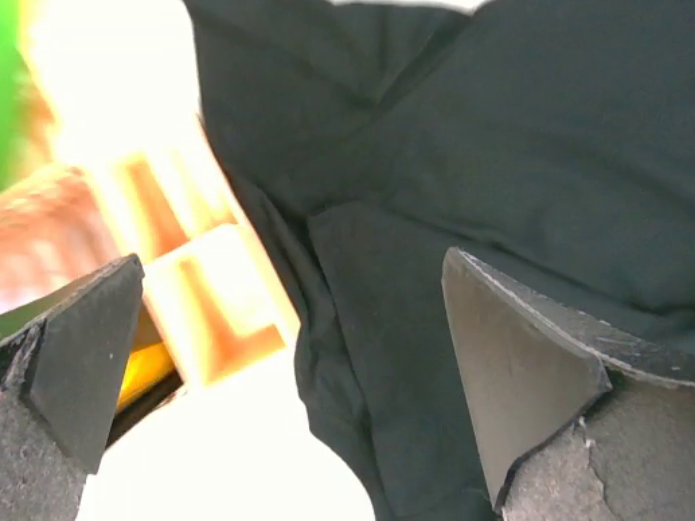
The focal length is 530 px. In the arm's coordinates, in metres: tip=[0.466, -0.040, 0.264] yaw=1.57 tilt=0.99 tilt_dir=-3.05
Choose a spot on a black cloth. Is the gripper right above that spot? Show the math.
Black cloth: at (534, 132)
Where the gripper would land: (336, 258)
Offset right in the picture ≈ 0.147 m
Offset up in the picture ≈ 0.092 m
Picture right, in the arm's axes = (cos(yaw), sin(yaw)) = (cos(1.57), sin(1.57)) = (0.001, 1.000)
Picture up, in the arm's axes = (-sin(yaw), cos(yaw)) = (-1.000, 0.001)
Move = offset right * picture right + offset up * picture up = 0.147 * (0.001, 1.000) + 0.092 * (-1.000, 0.001) = (-0.092, 0.147) m
Target = tip + move = (0.466, -0.040) + (-0.092, 0.147) = (0.374, 0.107) m
Distance to move = sqrt((-0.092)^2 + 0.147^2) = 0.173 m
Lined up (within 0.02 m)? 0.173 >= 0.02, so no
